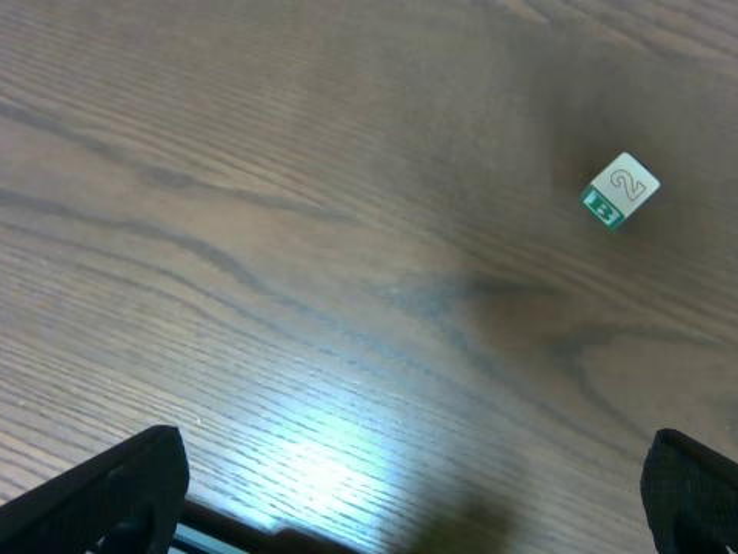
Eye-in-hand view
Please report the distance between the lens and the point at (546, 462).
291 mm

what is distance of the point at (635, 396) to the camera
290 mm

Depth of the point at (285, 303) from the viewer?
332 mm

